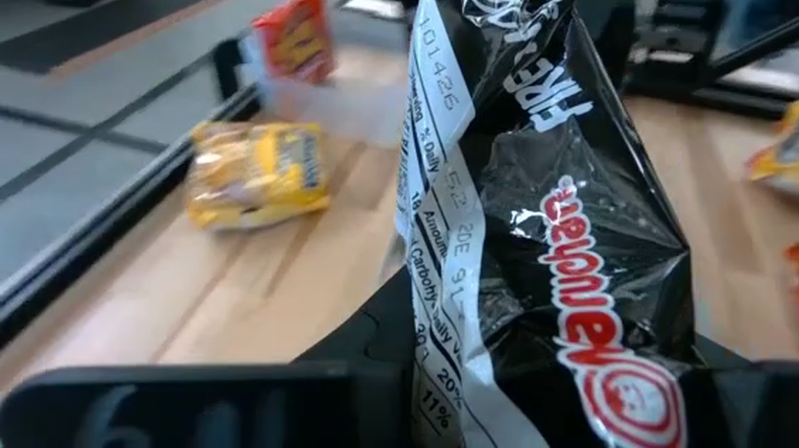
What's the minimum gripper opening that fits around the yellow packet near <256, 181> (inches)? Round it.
4 in.

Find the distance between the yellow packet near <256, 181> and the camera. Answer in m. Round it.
0.39 m.

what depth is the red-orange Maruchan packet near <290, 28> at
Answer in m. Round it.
0.48 m.

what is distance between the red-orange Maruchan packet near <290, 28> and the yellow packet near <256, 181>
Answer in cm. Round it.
19 cm.

